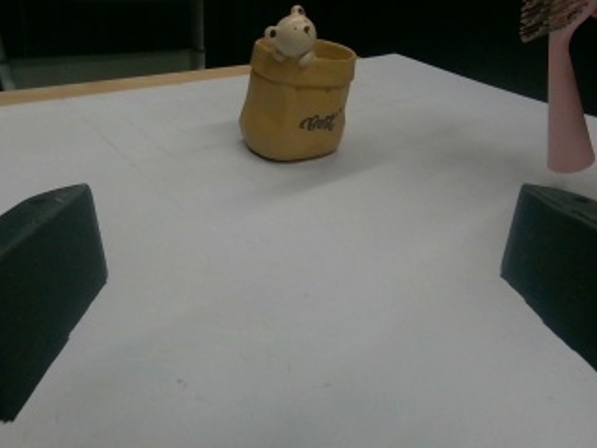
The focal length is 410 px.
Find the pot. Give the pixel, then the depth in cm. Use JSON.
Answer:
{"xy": [295, 98], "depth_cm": 28.6}

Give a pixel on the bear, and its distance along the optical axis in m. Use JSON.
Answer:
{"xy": [293, 30], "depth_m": 0.256}

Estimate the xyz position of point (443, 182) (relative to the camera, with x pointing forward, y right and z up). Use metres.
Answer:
(0.324, 0.114, 0.033)

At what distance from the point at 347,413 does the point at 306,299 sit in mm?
59

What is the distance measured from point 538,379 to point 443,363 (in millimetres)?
41

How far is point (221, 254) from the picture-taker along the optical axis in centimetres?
21.8

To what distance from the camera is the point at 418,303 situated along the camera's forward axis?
0.208m

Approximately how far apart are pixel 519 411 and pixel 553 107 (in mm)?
224

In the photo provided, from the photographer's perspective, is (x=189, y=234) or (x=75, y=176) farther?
(x=75, y=176)

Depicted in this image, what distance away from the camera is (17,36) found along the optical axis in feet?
4.452

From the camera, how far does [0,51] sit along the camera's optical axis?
1.314 metres

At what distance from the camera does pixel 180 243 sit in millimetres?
221

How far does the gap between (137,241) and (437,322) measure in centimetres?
16.1

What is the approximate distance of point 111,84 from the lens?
472 millimetres

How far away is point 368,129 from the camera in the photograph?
394mm

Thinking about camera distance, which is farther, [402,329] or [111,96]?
[111,96]

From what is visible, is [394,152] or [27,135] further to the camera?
[394,152]

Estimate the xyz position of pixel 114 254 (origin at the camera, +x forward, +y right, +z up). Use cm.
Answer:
(20.7, -9.6, -1.6)

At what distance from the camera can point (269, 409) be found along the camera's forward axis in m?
0.151
